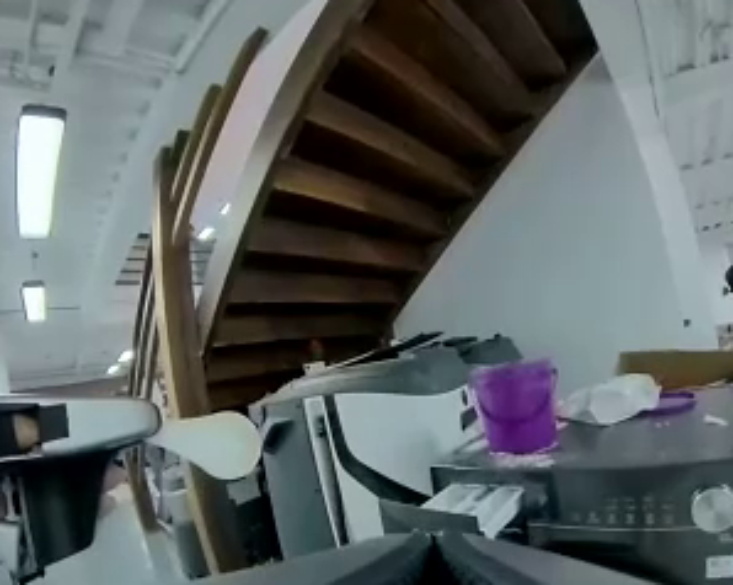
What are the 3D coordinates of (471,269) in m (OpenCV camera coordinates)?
(0.611, -0.148, 2.137)

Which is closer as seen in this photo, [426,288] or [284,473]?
[284,473]

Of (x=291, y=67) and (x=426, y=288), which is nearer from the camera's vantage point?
(x=291, y=67)

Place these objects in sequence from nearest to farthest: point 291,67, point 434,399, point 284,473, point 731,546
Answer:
point 731,546
point 434,399
point 284,473
point 291,67

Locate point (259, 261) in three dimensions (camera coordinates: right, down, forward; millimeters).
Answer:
(-500, -147, 1764)

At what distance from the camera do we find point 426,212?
82.33 inches

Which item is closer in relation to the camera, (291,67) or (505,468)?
(505,468)

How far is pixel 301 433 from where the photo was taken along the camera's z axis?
104.8cm

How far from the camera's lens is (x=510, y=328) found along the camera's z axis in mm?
1962

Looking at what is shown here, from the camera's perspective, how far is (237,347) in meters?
1.972

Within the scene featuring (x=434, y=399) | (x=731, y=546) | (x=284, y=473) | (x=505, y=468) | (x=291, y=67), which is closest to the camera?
(x=731, y=546)

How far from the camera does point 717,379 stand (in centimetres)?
94.4

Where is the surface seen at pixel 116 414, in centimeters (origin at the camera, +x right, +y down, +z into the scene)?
(-15.5, 6.8, 20.5)

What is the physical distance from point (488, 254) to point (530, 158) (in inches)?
23.33

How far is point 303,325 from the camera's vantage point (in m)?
2.149

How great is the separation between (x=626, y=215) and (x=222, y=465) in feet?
6.554

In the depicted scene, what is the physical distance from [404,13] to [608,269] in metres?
1.465

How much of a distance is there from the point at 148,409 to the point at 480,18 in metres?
1.808

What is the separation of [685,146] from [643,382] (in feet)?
11.535

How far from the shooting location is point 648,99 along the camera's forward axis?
1.821 metres

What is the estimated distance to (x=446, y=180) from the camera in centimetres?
188.5

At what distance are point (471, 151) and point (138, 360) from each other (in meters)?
2.463

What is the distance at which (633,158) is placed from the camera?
156.0 centimetres
